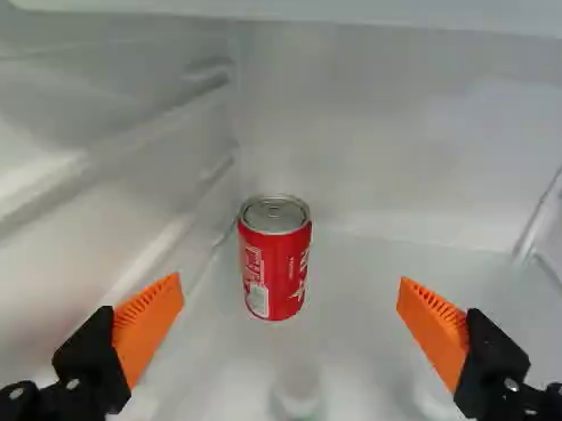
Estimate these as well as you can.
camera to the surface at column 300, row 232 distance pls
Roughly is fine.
Roughly 198 mm.

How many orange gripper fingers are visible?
Two

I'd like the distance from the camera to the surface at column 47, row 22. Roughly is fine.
Roughly 116 mm.

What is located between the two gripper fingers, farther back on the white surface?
A red can

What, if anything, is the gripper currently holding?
Nothing

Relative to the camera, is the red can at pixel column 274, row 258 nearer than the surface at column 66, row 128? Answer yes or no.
No.

